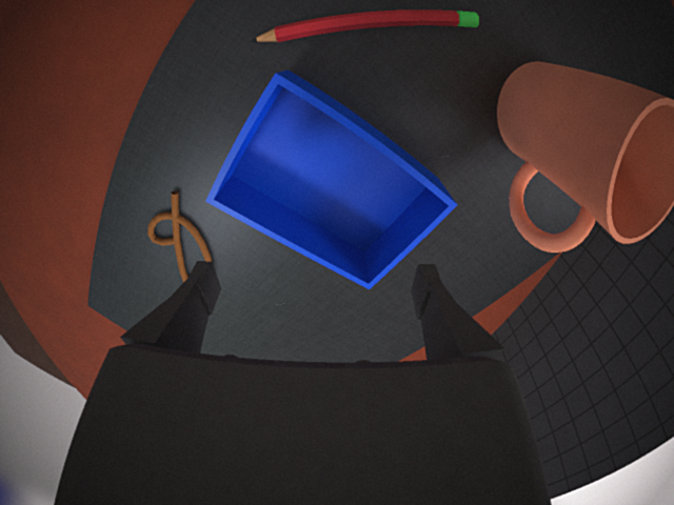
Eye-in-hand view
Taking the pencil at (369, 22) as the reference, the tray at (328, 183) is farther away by 3 in.
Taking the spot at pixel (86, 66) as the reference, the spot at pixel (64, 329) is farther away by 8 in.
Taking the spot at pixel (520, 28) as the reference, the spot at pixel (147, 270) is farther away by 5 in.
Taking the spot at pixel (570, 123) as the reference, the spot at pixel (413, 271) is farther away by 6 in.
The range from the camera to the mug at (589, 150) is 3 in.
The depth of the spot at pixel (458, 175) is 7 in.
